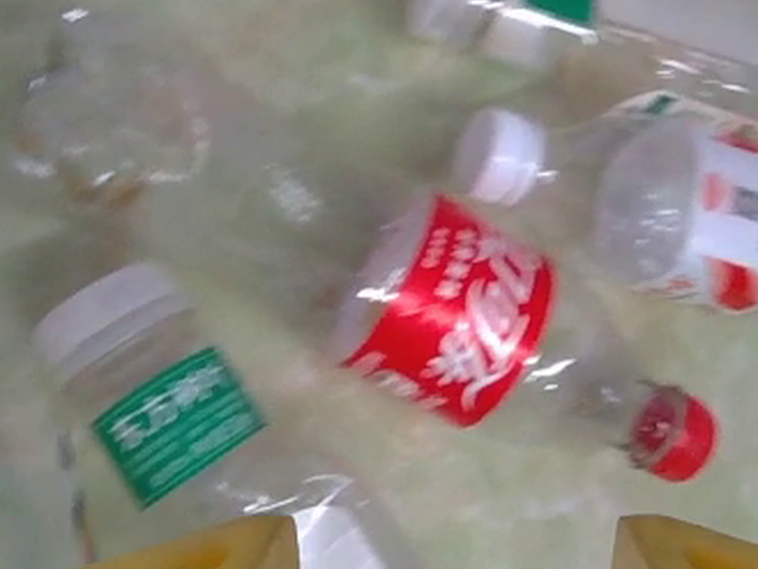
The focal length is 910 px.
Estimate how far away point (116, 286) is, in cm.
24.3
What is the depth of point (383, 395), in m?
0.306
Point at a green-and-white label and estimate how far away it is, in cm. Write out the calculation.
Location: (192, 415)
Endpoints: (116, 466), (239, 384)
Size in pixels = √((239 - 116)² + (466 - 384)²) = 148 px
Actual size ≈ 3.7 cm
Depth = focal length × actual size / size in pixels = 910 × 3.7 / 148 = 22.8 cm
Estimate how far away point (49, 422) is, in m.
0.259
